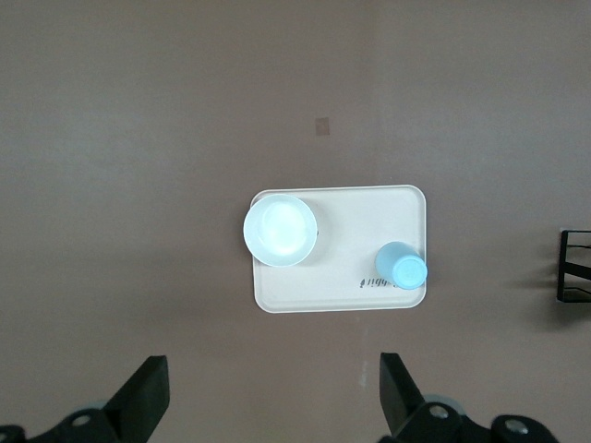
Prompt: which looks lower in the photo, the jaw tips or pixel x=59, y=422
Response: Pixel x=59, y=422.

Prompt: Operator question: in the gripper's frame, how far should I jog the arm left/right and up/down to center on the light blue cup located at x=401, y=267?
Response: 16.9 cm to the right, 3.6 cm down.

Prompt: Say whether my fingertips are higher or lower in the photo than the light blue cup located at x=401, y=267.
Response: Lower.

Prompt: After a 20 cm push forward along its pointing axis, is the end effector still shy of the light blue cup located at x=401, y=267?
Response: Yep.

